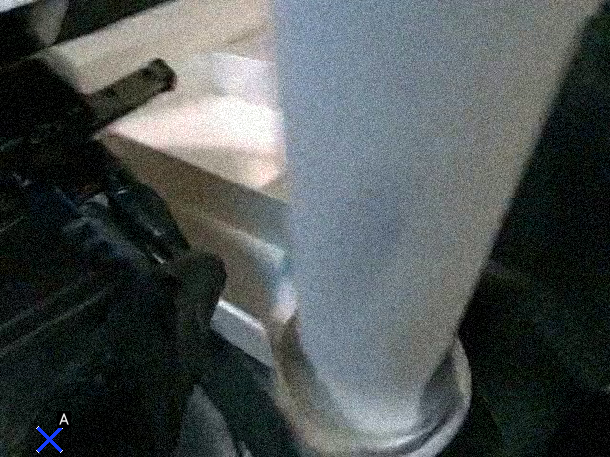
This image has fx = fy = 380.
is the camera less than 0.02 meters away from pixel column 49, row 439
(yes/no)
No.
